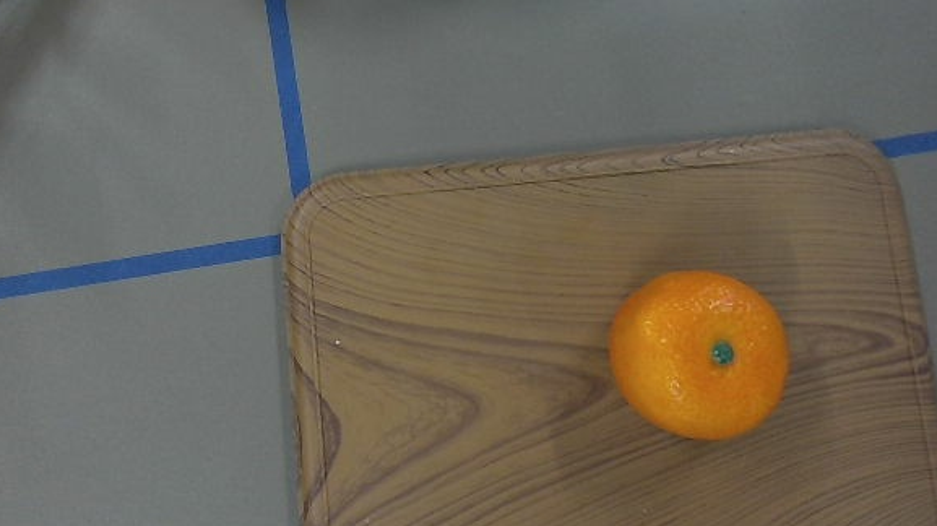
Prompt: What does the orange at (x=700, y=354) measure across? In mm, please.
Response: The span of the orange at (x=700, y=354) from edge to edge is 72 mm.

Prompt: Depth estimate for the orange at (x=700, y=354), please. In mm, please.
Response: The distance between the lens and the orange at (x=700, y=354) is 302 mm.

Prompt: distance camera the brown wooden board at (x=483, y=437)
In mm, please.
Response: Measured from the camera, the brown wooden board at (x=483, y=437) is 339 mm away.

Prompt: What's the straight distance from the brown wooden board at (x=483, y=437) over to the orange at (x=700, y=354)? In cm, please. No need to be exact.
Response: Measured in 3D, the distance from the brown wooden board at (x=483, y=437) to the orange at (x=700, y=354) is 10 cm.

